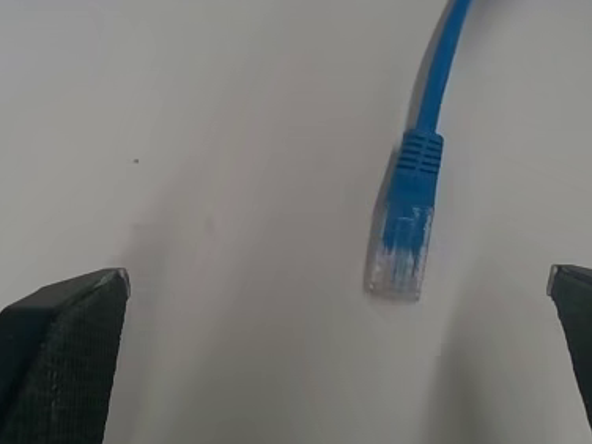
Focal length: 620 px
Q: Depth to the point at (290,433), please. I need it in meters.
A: The camera is 0.123m from the point at (290,433).
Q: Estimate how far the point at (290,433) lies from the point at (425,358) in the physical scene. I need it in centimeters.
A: Close to 3.2cm.
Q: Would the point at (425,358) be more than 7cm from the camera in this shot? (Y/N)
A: Y
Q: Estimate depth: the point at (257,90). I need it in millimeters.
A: Depth: 157mm.
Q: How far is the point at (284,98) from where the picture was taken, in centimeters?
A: Around 15.7cm.
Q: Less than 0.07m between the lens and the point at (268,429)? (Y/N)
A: N
